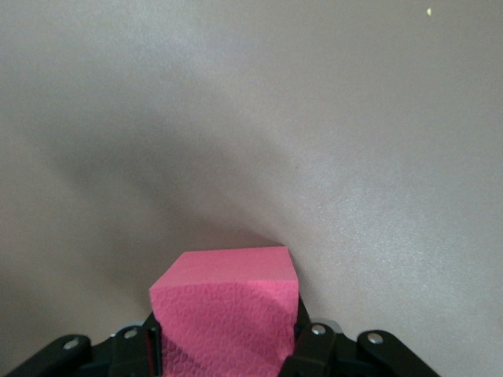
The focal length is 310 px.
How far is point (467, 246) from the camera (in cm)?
17.0
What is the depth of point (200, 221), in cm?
17.6
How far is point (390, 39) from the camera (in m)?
0.168
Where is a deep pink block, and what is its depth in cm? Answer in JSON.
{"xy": [224, 304], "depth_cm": 11.5}
